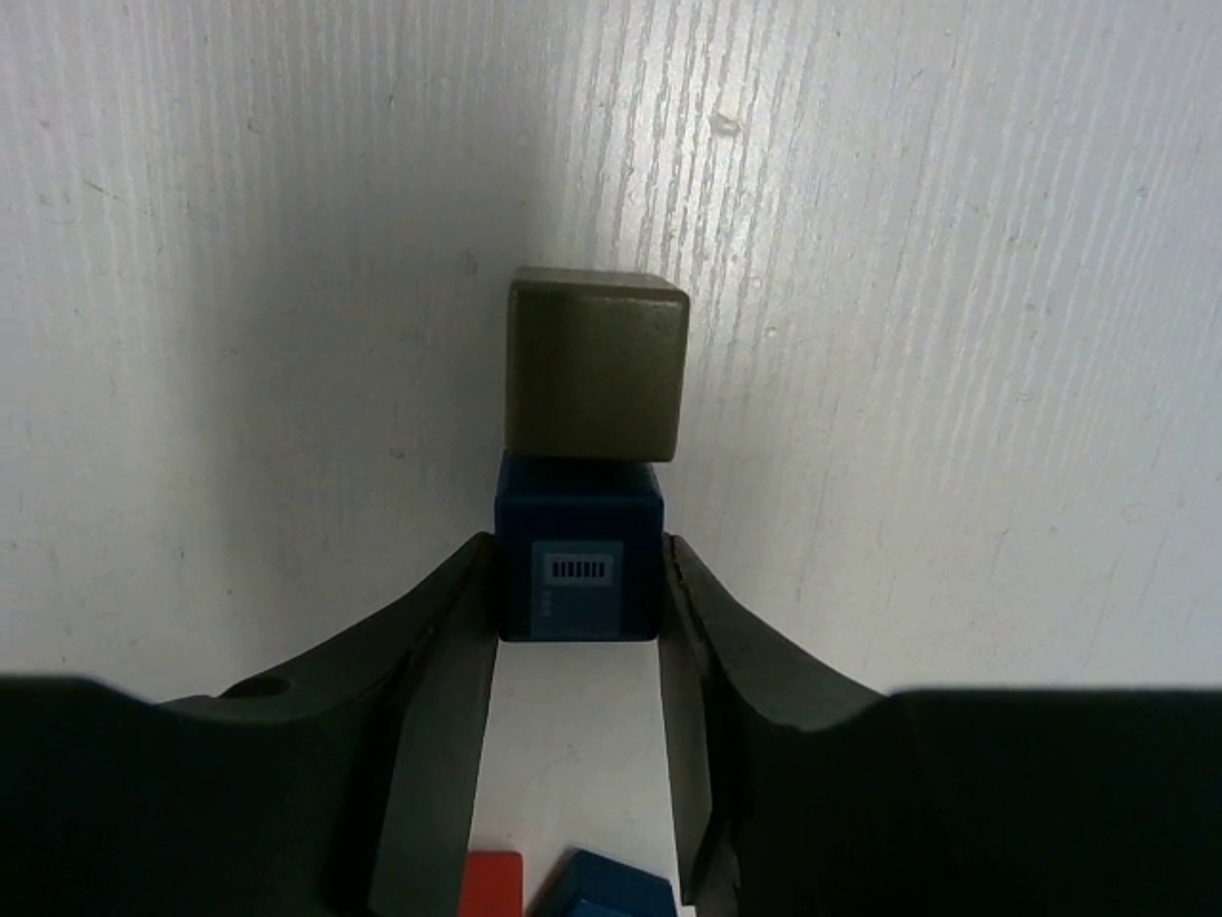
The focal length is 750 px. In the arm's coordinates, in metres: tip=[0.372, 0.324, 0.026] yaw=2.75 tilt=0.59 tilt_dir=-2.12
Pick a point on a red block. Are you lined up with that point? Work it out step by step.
Red block: at (493, 874)
Where the gripper would land: (579, 553)
Error right in the image ≈ -0.021 m
Error up in the image ≈ -0.091 m
Image right, in the arm's axes = (cos(yaw), sin(yaw)) = (cos(2.75), sin(2.75)) = (-0.924, 0.382)
Image up, in the arm's axes = (-sin(yaw), cos(yaw)) = (-0.382, -0.924)
Move = error right * image right + error up * image up = -0.021 * (-0.924, 0.382) + (-0.091) * (-0.382, -0.924) = (0.054, 0.076) m
Target = tip + move = (0.372, 0.324) + (0.054, 0.076) = (0.426, 0.400) m
Distance to move = sqrt(0.054^2 + 0.076^2) = 0.093 m
Lined up (within 0.02 m)? 0.093 >= 0.02, so no
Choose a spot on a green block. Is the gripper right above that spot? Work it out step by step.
Green block: at (596, 339)
Where the gripper would land: (579, 553)
Error right in the image ≈ 0.002 m
Error up in the image ≈ 0.044 m
Image right, in the arm's axes = (cos(yaw), sin(yaw)) = (cos(2.75), sin(2.75)) = (-0.924, 0.382)
Image up, in the arm's axes = (-sin(yaw), cos(yaw)) = (-0.382, -0.924)
Move = error right * image right + error up * image up = 0.002 * (-0.924, 0.382) + 0.044 * (-0.382, -0.924) = (-0.019, -0.040) m
Target = tip + move = (0.372, 0.324) + (-0.019, -0.040) = (0.353, 0.284) m
Distance to move = sqrt((-0.019)^2 + (-0.040)^2) = 0.044 m
Lined up (within 0.02 m)? 0.044 >= 0.02, so no
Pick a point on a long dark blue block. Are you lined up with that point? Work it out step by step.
Long dark blue block: at (579, 520)
Where the gripper would land: (579, 553)
Error right in the image ≈ -0.001 m
Error up in the image ≈ 0.013 m
Image right, in the arm's axes = (cos(yaw), sin(yaw)) = (cos(2.75), sin(2.75)) = (-0.924, 0.382)
Image up, in the arm's axes = (-sin(yaw), cos(yaw)) = (-0.382, -0.924)
Move = error right * image right + error up * image up = -0.001 * (-0.924, 0.382) + 0.013 * (-0.382, -0.924) = (-0.004, -0.012) m
Target = tip + move = (0.372, 0.324) + (-0.004, -0.012) = (0.368, 0.312) m
Distance to move = sqrt((-0.004)^2 + (-0.012)^2) = 0.013 m
Lined up (within 0.02 m)? 0.013 < 0.02, so yes
